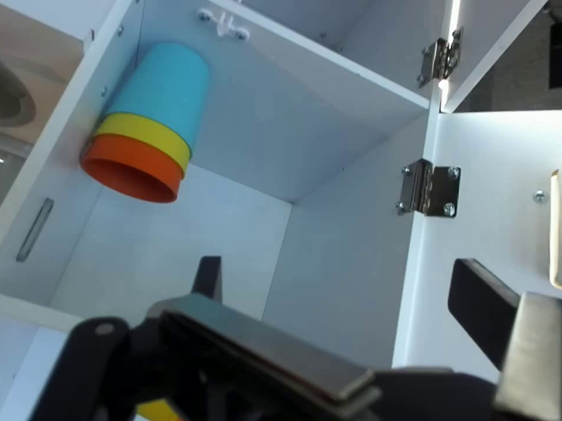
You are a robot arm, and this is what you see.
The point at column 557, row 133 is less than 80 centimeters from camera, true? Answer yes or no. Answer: Yes
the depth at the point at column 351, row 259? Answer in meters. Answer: About 0.381 meters
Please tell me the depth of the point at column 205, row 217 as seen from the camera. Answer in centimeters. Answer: About 54.0 centimeters
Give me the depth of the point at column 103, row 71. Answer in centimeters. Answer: About 27.8 centimeters
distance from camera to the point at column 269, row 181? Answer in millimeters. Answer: About 546 millimeters
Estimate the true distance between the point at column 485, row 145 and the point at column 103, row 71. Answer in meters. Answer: About 0.282 meters
